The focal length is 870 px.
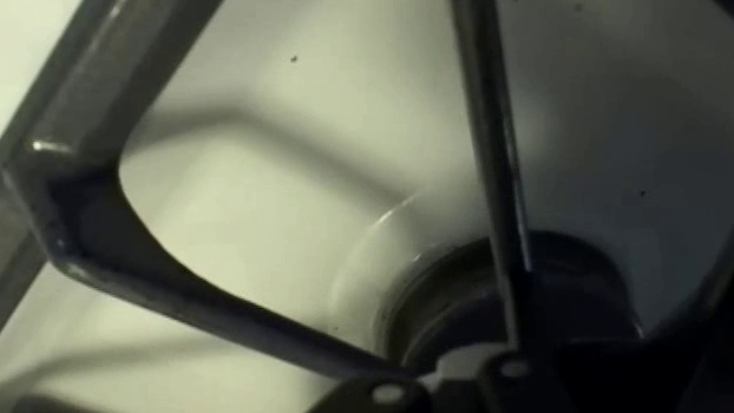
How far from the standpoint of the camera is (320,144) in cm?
20.9

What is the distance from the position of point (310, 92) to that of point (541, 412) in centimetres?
10.9

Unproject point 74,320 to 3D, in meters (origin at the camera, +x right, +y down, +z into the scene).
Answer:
(-0.074, 0.029, 0.234)

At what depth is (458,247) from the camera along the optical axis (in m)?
0.222

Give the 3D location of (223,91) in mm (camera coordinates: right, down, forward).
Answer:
(-31, -25, 198)

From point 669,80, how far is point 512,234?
0.075 metres

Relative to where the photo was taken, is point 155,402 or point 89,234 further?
point 155,402

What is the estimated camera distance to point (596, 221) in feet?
0.748

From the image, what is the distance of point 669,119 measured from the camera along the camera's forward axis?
212mm

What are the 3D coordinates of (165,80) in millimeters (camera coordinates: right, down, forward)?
(-36, -23, 165)

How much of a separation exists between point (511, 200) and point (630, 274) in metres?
0.102

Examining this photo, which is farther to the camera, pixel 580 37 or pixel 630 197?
pixel 630 197

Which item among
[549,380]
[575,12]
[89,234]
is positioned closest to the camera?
[549,380]

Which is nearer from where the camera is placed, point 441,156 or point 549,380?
point 549,380

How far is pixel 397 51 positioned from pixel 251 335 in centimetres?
7.0

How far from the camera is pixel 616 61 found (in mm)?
201

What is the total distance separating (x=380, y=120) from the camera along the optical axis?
0.675 feet

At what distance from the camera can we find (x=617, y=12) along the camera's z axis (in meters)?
0.193

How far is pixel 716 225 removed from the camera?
233 mm

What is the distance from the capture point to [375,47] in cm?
19.5

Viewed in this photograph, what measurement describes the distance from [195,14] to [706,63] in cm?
12.1

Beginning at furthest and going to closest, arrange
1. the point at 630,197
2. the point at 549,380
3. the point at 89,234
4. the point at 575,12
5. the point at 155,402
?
the point at 155,402
the point at 630,197
the point at 575,12
the point at 89,234
the point at 549,380

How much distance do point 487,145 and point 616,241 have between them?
102 mm
